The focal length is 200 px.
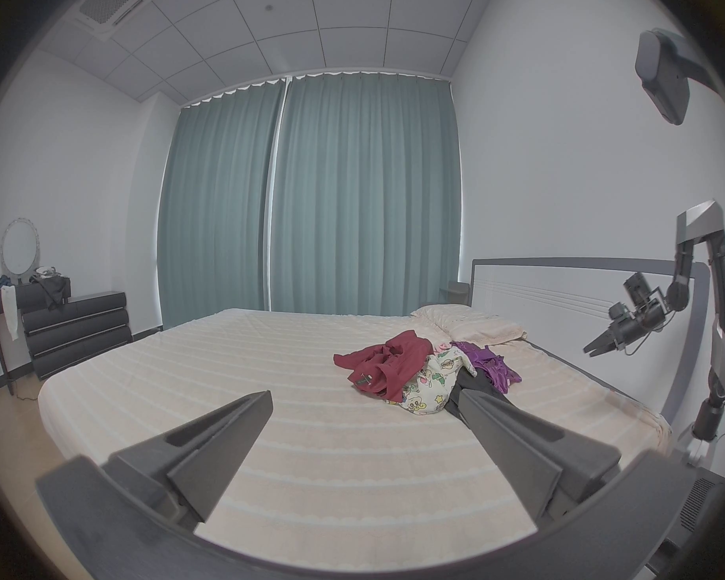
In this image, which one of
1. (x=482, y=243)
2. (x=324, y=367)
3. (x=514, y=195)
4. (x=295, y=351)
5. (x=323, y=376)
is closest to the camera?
(x=323, y=376)

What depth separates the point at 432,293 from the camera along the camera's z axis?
187.3cm

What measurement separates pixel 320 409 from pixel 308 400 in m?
0.055

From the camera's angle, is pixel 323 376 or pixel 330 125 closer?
pixel 323 376

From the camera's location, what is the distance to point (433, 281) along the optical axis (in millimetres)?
1880

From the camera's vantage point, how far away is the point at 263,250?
1776 mm

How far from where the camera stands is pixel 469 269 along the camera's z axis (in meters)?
1.603

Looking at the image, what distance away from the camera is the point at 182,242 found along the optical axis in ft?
5.789

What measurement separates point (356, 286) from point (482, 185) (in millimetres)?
1341

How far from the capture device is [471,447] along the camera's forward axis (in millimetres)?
337

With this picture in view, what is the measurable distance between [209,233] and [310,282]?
1.202 m

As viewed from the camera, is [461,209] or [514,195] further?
[461,209]

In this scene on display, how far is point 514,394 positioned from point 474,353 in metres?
0.193

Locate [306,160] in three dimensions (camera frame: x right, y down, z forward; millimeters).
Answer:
(-519, -1213, 1685)

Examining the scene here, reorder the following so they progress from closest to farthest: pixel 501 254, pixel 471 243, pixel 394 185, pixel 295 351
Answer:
1. pixel 295 351
2. pixel 501 254
3. pixel 471 243
4. pixel 394 185

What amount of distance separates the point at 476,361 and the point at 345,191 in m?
1.669

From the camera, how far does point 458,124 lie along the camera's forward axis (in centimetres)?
160.5

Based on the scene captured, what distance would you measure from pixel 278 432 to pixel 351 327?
84.8 centimetres

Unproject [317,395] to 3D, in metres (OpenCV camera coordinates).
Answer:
(-0.129, 0.304, 0.543)

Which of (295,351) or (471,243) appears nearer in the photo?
(295,351)

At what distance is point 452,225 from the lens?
1767 millimetres

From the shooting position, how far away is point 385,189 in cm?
172.6

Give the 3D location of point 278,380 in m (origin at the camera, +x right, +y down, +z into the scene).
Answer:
(-0.274, 0.296, 0.606)
